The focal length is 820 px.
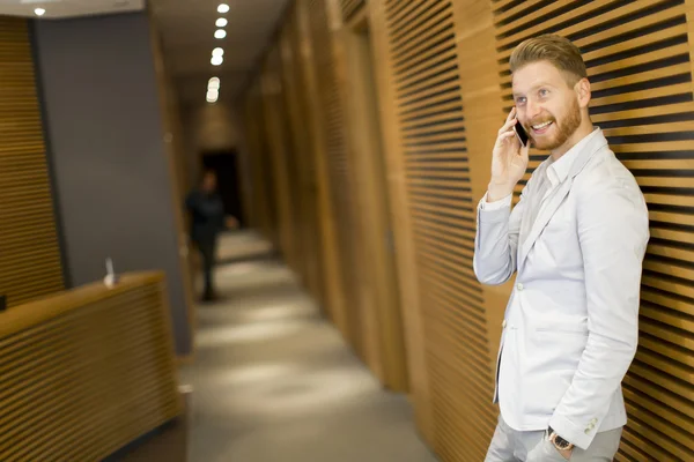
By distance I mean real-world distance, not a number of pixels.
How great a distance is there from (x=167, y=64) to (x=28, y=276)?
6918 millimetres

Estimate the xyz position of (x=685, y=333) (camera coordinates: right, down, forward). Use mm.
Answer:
(838, 253, 2041)

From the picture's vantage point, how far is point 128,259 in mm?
7445

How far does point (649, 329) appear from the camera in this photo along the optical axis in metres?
2.21

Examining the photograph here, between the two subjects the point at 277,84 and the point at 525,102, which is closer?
the point at 525,102

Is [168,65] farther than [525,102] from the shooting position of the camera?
Yes

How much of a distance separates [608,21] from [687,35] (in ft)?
1.11

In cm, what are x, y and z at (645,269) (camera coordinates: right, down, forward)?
(79, 10, 219)

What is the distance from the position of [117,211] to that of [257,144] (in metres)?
12.1

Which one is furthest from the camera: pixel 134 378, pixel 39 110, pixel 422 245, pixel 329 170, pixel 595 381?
pixel 329 170

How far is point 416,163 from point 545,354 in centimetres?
245

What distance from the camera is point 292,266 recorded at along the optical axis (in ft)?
44.7

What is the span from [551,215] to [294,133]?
877 cm

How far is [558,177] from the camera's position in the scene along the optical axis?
6.83 ft

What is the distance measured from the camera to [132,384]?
17.8 feet

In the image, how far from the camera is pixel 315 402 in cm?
612

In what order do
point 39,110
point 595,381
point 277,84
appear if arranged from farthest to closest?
point 277,84 → point 39,110 → point 595,381

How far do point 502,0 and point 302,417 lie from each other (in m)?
3.69

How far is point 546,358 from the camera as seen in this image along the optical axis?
2.08 m

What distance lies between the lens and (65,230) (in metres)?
7.18

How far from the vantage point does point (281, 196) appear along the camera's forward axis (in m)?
14.4

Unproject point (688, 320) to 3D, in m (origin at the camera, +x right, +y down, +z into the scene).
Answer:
(0.83, 0.22, 2.00)

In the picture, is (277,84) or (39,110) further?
(277,84)
